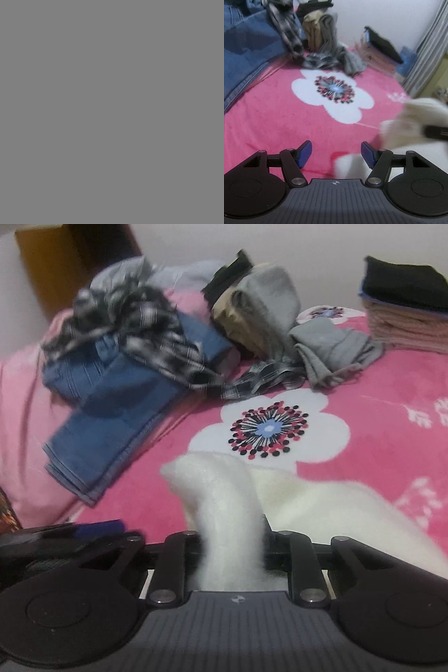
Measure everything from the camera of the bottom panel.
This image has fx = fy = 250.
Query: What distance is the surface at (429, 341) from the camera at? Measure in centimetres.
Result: 39.7 centimetres or so.
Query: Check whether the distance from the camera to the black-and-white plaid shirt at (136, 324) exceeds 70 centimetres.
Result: no
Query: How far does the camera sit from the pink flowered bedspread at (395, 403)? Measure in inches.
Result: Somewhere near 13.4 inches.
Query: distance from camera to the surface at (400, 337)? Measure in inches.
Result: Somewhere near 17.3 inches.
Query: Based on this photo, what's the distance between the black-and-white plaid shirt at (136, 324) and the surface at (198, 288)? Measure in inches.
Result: Straight line: 10.5 inches.
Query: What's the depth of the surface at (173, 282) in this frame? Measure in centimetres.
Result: About 64.8 centimetres.
